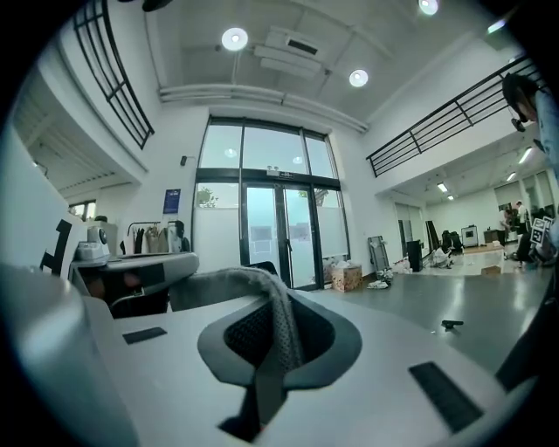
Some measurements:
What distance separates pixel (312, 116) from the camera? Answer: around 340.3 centimeters
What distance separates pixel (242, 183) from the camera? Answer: around 269.0 centimeters
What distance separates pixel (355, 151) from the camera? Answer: around 370.8 centimeters
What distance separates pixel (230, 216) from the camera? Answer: around 252.8 centimeters
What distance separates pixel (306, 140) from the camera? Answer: around 357.0 centimeters
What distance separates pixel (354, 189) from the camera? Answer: around 330.7 centimeters
